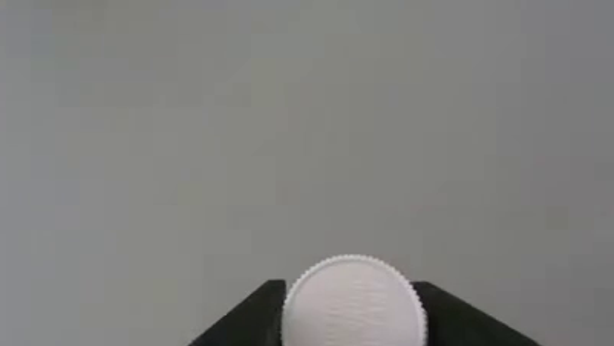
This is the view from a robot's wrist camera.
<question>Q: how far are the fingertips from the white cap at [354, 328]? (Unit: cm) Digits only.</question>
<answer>2.3</answer>
